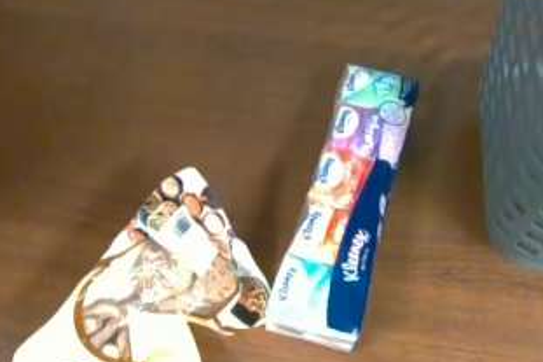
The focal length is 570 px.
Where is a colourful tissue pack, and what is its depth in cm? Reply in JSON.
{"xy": [322, 282], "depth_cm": 44.0}
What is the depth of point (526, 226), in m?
0.437
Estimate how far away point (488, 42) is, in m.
0.641
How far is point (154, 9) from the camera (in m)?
0.666
